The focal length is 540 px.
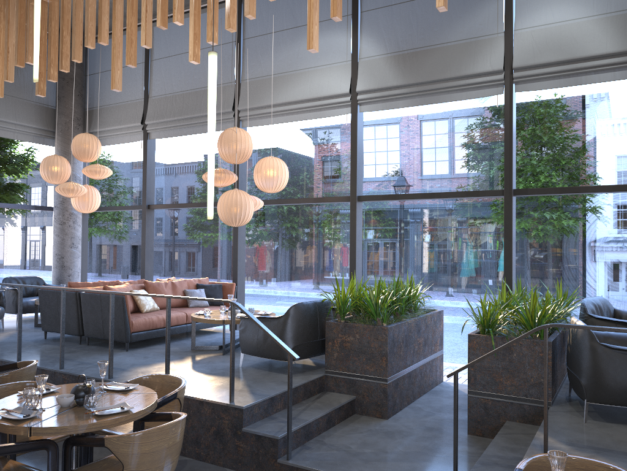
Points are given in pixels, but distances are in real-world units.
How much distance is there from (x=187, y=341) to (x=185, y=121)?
3793 millimetres

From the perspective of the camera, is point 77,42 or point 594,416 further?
point 77,42

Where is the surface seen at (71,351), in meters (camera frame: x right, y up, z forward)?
(-2.97, -1.42, 6.66)

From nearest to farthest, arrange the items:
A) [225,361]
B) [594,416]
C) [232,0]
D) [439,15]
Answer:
[594,416] < [232,0] < [225,361] < [439,15]

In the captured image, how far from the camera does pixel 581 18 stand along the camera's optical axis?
6170mm

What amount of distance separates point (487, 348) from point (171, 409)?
9.08 ft

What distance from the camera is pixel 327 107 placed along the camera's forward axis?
7806 mm

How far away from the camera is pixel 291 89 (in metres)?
8.11

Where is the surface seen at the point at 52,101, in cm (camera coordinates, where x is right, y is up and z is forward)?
(-499, 256, 1037)

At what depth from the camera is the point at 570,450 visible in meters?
3.55

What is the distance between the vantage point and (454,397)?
365 cm

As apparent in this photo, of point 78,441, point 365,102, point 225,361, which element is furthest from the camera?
point 365,102

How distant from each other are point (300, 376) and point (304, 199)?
10.4 ft

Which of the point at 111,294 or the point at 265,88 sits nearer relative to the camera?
the point at 111,294

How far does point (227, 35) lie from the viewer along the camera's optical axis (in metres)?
8.81

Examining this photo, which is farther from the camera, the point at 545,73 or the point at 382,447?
the point at 545,73

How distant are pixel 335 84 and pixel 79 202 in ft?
15.1

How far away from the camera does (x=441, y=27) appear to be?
7008 millimetres

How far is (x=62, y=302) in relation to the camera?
5.72 m

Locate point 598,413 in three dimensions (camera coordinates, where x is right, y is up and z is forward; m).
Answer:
(2.30, -1.43, 4.38)

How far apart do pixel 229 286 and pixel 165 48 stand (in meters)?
4.40

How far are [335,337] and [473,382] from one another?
143cm

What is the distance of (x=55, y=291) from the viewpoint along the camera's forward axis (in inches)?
286
